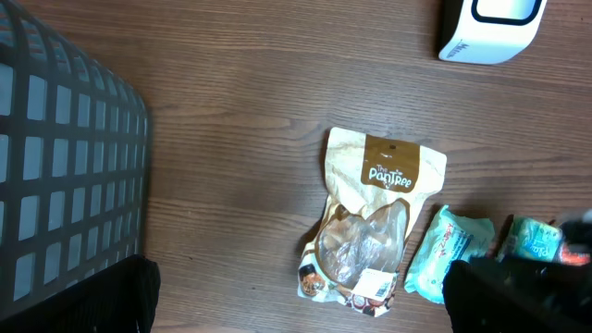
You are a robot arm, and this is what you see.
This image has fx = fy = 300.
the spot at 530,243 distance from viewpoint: 36.8 centimetres
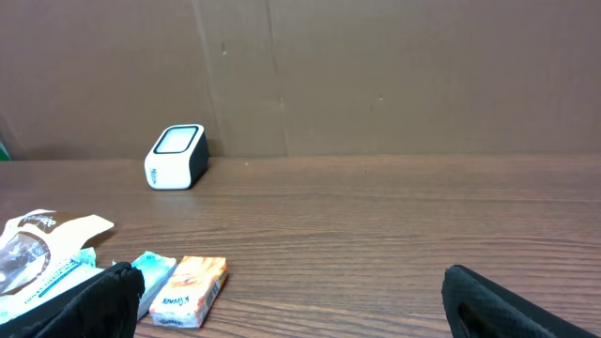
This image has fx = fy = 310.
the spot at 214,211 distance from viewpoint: 48.4 centimetres
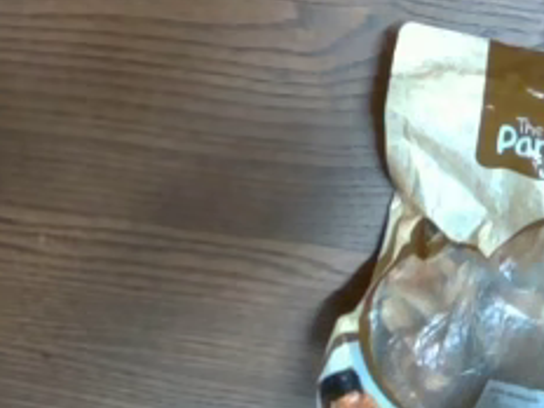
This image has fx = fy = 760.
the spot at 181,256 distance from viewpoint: 40.4 centimetres
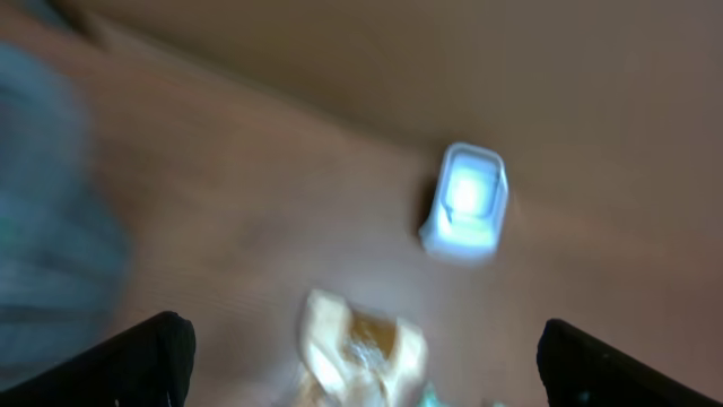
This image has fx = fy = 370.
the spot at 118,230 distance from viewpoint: 43.0 centimetres
